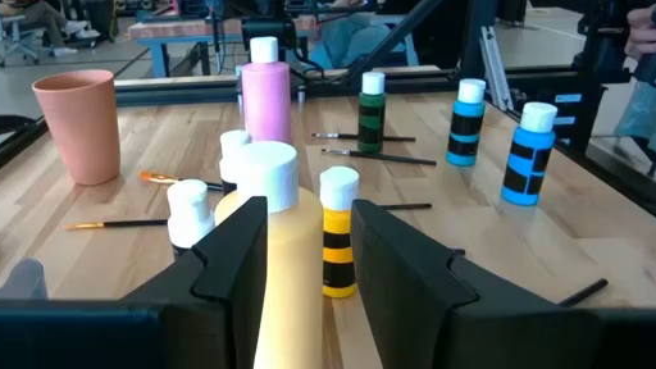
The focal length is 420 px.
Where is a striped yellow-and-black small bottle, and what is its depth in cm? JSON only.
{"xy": [340, 178], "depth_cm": 28.4}
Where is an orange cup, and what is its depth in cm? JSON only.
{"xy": [74, 92], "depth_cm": 43.3}
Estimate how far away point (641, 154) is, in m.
2.226
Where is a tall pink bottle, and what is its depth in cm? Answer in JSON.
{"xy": [265, 73], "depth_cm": 40.7}
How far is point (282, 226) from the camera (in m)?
0.171
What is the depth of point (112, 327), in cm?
3.4
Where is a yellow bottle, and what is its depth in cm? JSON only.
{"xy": [288, 349], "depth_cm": 18.9}
